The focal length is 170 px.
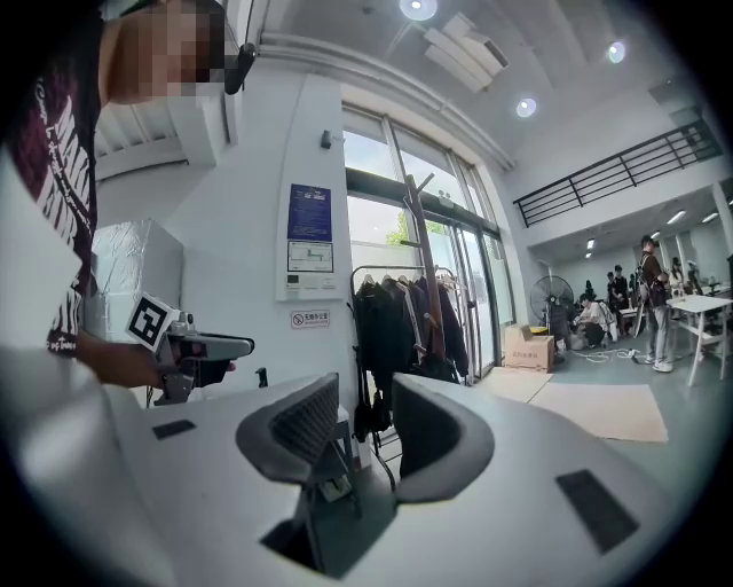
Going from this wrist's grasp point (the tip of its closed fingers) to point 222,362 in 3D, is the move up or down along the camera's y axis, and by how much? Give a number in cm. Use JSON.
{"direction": "down", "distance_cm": 6.5}

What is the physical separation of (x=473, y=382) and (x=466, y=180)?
4024 millimetres

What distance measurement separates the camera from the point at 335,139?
51.61 inches

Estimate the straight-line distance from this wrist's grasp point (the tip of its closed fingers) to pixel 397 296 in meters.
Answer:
0.99

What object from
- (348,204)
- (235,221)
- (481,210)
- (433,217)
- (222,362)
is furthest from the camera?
(481,210)

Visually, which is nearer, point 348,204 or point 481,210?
point 348,204

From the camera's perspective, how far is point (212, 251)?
0.84 m

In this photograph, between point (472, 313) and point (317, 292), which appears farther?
point (472, 313)

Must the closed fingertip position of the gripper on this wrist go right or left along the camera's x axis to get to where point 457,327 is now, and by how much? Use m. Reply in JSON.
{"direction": "right", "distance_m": 0.623}

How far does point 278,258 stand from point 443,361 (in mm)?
1015

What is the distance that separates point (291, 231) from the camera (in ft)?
3.41

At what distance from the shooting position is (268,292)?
952 millimetres

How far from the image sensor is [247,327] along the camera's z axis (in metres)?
0.88

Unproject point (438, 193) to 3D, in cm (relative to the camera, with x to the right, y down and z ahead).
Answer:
(107.5, -148.3, 229.3)

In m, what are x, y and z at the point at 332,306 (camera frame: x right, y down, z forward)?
(-0.219, 0.097, 1.103)

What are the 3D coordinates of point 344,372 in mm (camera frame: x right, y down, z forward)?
(-146, 524, 1064)

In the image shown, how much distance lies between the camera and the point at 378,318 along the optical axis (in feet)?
3.39

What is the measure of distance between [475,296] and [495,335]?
0.92m

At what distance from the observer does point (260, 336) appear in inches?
35.58

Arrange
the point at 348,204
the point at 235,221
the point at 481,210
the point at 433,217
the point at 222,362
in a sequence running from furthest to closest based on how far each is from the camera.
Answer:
the point at 481,210, the point at 433,217, the point at 348,204, the point at 235,221, the point at 222,362

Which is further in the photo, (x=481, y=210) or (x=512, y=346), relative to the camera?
(x=481, y=210)

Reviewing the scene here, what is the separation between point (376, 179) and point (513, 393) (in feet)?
9.87

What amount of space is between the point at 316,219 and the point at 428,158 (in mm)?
3018

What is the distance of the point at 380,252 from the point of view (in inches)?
68.92

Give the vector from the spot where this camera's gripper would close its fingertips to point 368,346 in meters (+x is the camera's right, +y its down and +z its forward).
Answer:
(0.017, 0.299, 0.969)

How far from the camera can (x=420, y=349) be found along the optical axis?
574mm

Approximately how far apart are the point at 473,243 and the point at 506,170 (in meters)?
3.55
